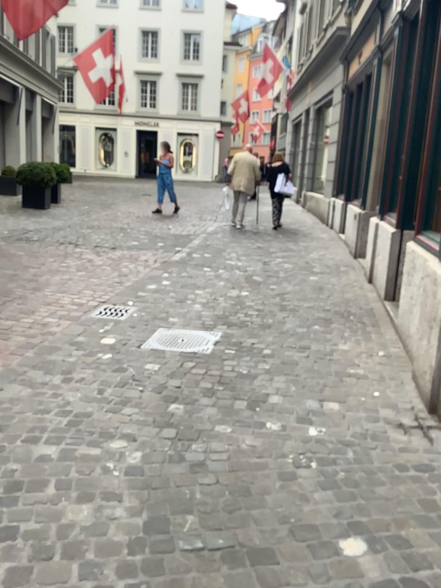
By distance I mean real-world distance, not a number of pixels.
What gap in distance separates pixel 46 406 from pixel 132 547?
4.19 feet

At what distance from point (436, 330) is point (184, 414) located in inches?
56.5

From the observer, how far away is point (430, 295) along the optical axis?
3224 millimetres

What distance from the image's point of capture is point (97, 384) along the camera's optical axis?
3402 millimetres

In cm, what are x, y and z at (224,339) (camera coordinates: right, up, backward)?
(3, -35, -438)

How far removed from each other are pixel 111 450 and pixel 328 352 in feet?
6.50

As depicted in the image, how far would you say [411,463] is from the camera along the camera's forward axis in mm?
2653

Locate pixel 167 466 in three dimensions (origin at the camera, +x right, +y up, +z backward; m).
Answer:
(-0.23, -0.76, -2.55)

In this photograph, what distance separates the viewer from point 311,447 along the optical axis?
2.78m

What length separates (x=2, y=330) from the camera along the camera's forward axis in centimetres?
428

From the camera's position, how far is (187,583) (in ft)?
6.16

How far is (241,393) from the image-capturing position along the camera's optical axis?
11.1ft

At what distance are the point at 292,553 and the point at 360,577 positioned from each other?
0.24 metres

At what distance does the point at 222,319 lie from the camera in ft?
16.0

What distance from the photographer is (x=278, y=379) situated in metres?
3.63

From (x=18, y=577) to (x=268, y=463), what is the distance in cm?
115

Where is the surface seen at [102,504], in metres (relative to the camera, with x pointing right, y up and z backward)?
(-0.46, -0.83, -2.26)

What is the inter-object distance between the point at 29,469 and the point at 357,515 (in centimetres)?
139
